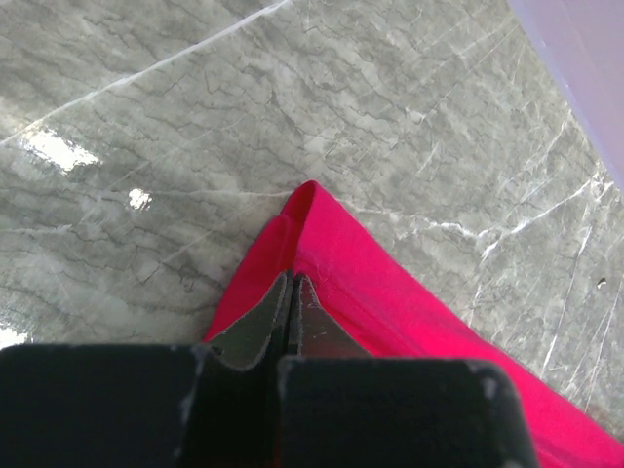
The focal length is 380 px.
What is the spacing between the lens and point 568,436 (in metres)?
0.367

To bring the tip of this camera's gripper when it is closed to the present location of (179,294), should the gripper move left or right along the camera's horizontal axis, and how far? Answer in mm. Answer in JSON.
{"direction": "left", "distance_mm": 57}

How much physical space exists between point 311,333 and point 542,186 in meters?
0.310

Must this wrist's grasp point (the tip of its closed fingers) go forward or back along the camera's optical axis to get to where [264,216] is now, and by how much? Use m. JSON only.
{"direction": "forward", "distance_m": 0.050}

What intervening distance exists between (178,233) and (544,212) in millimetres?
301

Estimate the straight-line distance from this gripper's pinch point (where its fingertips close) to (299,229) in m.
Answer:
0.061

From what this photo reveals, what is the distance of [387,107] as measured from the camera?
0.758 ft

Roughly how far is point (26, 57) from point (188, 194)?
7.9 centimetres

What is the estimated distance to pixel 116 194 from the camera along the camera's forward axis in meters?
0.165

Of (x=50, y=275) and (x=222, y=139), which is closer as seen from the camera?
(x=50, y=275)

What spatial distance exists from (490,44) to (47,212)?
0.959 ft

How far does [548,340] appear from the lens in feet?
1.150

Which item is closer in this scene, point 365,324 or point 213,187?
point 213,187

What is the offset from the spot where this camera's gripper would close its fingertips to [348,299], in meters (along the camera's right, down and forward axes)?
(0.029, 0.020, 0.081)

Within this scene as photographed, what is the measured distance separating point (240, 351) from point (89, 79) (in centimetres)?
14.1

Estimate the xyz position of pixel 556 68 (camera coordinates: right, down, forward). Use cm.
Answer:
(20.2, -13.8, 31.0)

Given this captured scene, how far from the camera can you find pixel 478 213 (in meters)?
0.282

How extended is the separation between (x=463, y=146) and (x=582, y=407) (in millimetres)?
329

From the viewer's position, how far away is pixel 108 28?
157 millimetres

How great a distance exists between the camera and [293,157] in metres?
0.204

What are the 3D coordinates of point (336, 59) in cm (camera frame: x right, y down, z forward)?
(1.5, -9.8, 21.0)

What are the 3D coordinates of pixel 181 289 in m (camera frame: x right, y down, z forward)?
(-0.062, 0.025, 0.183)

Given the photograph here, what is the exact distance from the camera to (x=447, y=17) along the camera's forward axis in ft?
0.809

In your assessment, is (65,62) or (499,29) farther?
(499,29)

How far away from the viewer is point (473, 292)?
289 mm

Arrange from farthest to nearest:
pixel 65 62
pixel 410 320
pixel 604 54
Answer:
1. pixel 604 54
2. pixel 410 320
3. pixel 65 62

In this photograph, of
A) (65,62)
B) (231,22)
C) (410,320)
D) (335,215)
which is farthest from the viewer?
(410,320)
